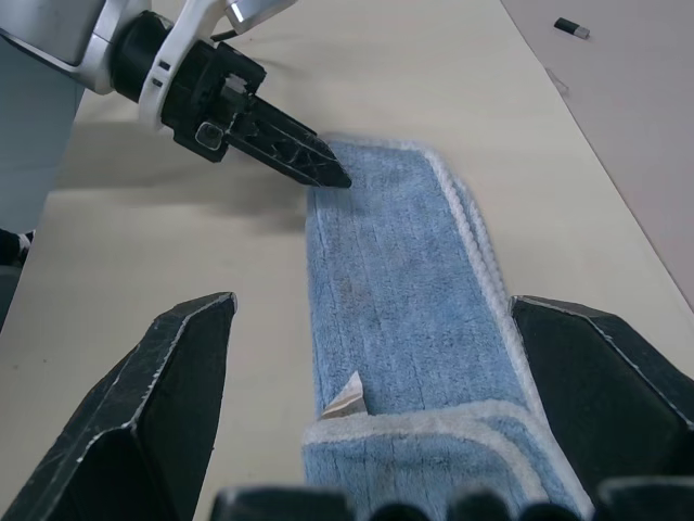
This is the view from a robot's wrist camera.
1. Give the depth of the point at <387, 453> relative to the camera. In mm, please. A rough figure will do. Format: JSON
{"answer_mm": 185}
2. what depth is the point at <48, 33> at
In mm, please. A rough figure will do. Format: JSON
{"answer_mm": 205}
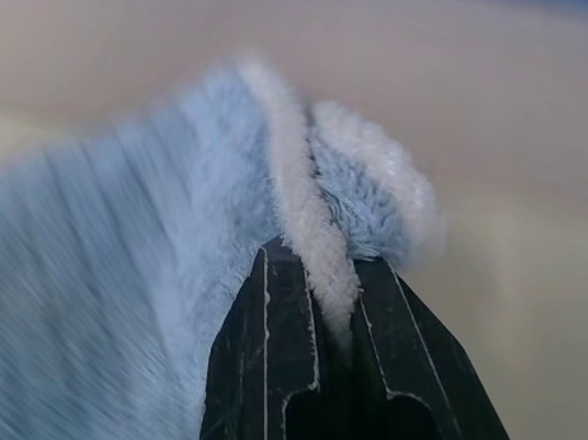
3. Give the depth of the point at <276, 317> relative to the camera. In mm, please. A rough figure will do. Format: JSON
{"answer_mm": 68}
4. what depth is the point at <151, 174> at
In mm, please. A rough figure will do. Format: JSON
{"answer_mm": 115}
